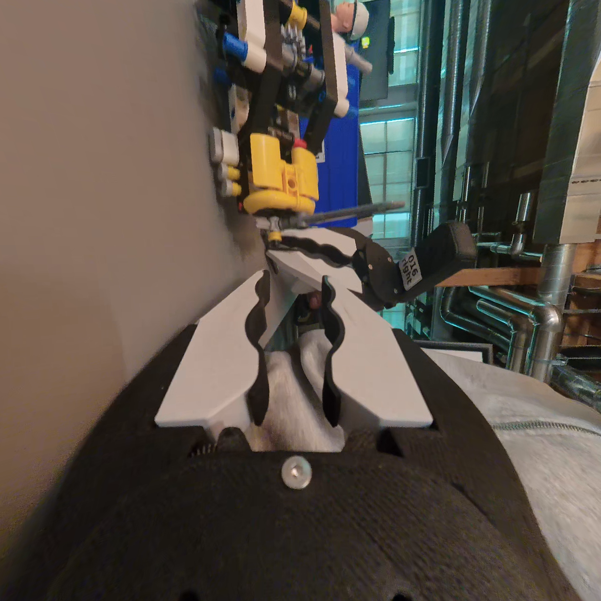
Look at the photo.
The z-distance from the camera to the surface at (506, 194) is 3468 mm.
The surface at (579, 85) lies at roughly 1915 mm from the camera.
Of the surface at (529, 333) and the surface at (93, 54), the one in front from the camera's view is the surface at (93, 54).
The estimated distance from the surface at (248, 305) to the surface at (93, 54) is 83 mm.
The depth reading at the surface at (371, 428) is 65 mm.
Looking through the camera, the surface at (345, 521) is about 44 mm away.
